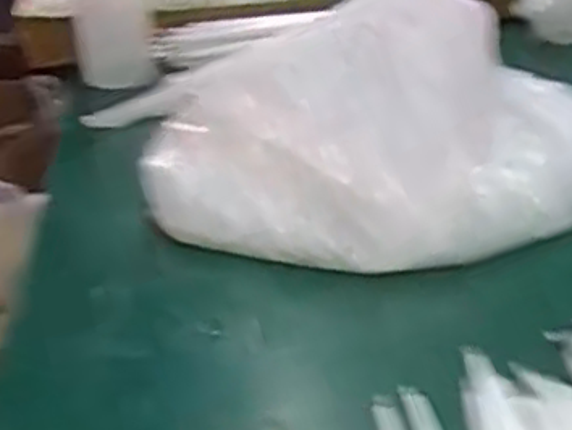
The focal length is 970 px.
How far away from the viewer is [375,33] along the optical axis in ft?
1.898

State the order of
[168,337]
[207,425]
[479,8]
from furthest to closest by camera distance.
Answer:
[479,8] > [168,337] > [207,425]

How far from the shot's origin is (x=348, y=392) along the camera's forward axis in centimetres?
43.0

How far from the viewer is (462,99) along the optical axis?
0.584m

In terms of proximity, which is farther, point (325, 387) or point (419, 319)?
point (419, 319)

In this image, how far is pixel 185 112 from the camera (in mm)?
668

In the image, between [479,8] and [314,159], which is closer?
[314,159]

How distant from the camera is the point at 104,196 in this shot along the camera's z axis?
2.212ft

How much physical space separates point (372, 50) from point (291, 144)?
0.301ft

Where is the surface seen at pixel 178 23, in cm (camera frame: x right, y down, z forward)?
(-9.6, -17.2, 87.3)

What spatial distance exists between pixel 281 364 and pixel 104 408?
0.080 m

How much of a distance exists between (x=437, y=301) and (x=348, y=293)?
0.149 feet

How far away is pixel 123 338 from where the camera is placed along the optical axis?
478 mm

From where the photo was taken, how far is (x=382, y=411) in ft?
1.332

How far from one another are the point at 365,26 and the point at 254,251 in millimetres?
154

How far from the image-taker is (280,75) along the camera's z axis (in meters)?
0.538

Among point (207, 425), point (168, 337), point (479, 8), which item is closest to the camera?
point (207, 425)

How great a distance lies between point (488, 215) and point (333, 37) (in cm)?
13.6

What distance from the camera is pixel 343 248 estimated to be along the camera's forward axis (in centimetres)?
51.5

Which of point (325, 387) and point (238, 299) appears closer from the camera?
point (325, 387)

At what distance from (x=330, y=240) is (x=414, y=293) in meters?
0.053

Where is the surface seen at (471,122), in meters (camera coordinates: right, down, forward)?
(0.111, -0.055, 0.573)

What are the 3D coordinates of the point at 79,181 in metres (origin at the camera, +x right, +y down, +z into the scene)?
(-0.147, -0.025, 0.709)
